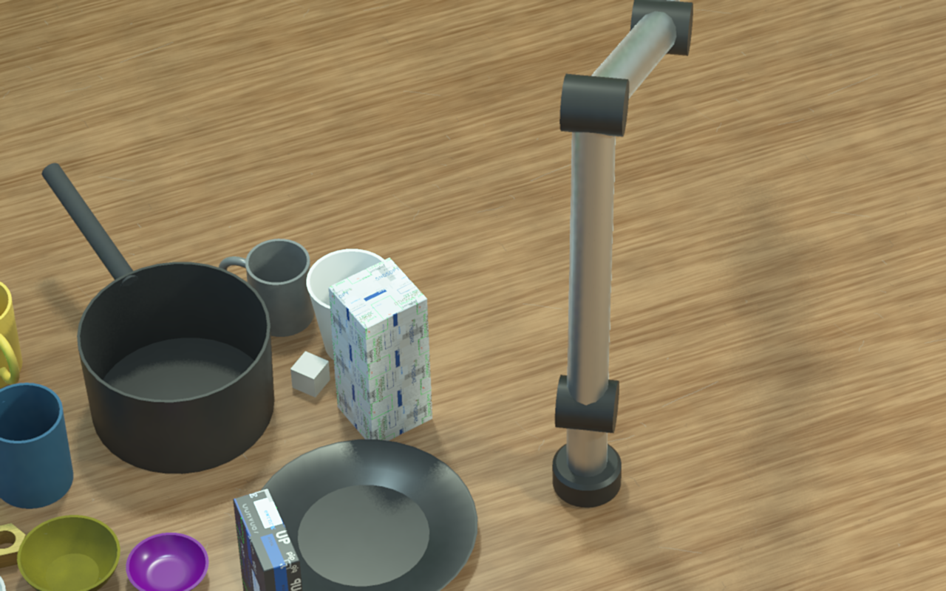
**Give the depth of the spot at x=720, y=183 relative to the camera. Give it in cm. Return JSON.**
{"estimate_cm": 373}

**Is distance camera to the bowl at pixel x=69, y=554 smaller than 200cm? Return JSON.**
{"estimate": false}

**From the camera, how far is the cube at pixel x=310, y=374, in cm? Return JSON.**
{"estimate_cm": 350}

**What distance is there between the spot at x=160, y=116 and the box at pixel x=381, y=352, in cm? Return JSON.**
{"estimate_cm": 59}

